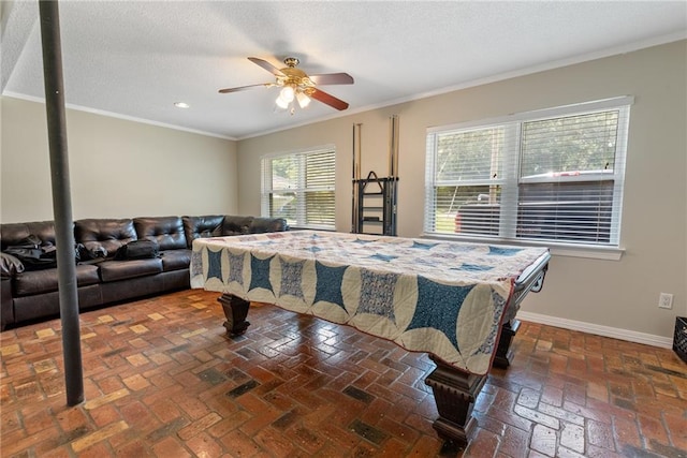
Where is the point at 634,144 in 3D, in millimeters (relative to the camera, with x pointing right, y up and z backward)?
(2375, 691, -2480)

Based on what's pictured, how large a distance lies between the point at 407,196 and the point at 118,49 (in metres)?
3.10

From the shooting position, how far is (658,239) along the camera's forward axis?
2443mm

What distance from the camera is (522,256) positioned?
1.86 meters

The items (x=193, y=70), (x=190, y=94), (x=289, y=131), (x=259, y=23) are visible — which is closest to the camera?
(x=259, y=23)

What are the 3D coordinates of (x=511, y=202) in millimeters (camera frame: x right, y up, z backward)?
(1703, 272, -3086)

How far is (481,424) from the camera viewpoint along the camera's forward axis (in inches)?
62.1

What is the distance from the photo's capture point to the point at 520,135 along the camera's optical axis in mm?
2994

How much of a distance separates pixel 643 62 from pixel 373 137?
2.55 metres

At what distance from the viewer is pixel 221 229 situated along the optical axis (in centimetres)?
502

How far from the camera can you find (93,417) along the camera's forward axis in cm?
160

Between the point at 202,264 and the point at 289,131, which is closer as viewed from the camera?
the point at 202,264

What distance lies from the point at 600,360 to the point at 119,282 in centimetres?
450

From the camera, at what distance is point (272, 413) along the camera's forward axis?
165cm

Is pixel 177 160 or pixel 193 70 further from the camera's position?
pixel 177 160

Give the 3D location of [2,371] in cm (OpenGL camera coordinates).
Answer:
(-225, -94, -201)

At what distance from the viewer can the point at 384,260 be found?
1.78 meters

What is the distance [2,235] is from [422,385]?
423cm

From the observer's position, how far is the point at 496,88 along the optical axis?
3.09m

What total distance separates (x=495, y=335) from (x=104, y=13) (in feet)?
9.72

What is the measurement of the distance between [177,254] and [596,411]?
14.0 ft

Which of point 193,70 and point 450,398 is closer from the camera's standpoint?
point 450,398

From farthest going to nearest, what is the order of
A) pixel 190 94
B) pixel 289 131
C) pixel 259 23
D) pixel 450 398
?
pixel 289 131
pixel 190 94
pixel 259 23
pixel 450 398
